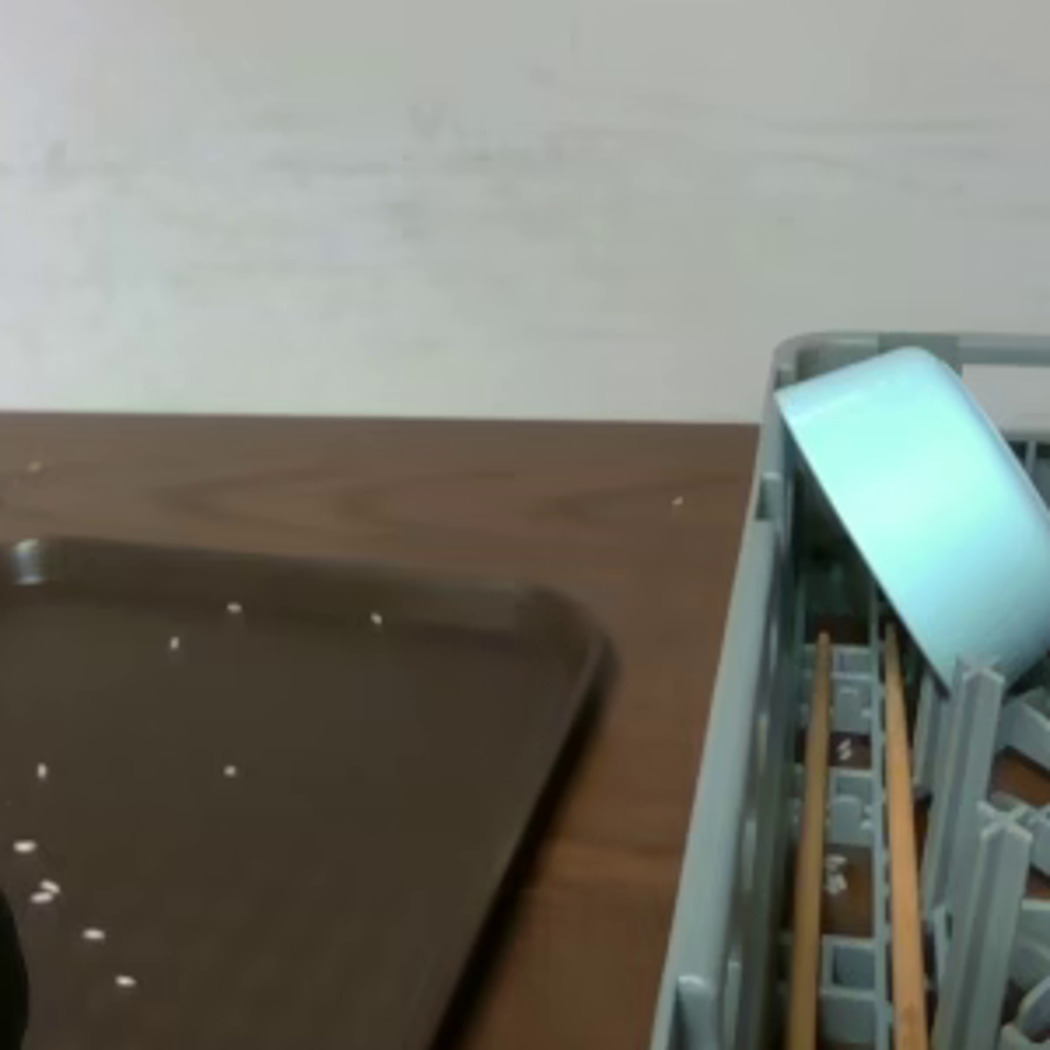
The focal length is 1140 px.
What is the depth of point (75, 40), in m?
0.58
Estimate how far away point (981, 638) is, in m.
0.31
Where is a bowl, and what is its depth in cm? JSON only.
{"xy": [925, 516], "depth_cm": 31.1}
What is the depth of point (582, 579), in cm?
49.0
